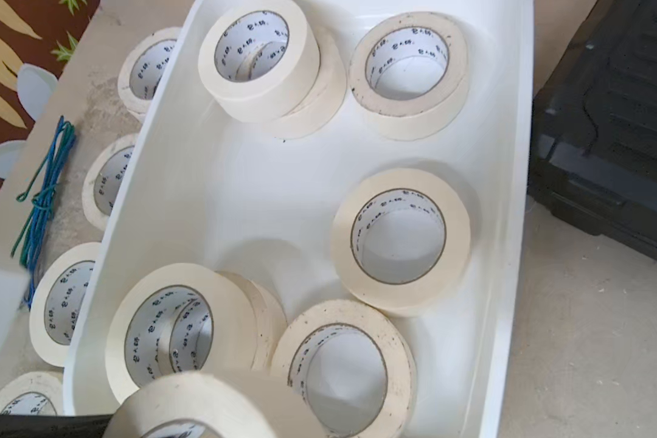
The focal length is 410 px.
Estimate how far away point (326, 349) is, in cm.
36.3
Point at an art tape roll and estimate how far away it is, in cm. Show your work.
Position in the image: (410, 60)
Edges: (384, 21), (442, 128)
Apparent span = sqrt((442 - 384)**2 + (128 - 21)**2) = 122 px
True span ~ 12.0 cm
Depth = focal length * true span / apparent span = 410 * 12.0 / 122 = 40.3 cm
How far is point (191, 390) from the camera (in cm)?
16.9
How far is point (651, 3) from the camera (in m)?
0.30
